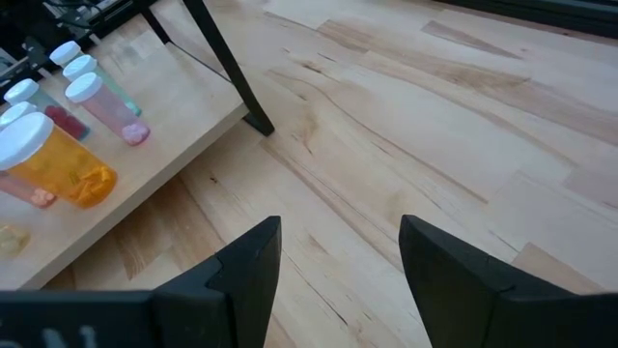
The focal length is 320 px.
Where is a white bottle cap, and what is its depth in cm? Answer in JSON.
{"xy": [82, 88], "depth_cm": 23.5}
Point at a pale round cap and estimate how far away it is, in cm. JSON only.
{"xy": [82, 66], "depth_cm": 25.8}
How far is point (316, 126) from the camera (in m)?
0.285
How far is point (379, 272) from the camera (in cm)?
19.7
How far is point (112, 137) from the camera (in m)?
0.301
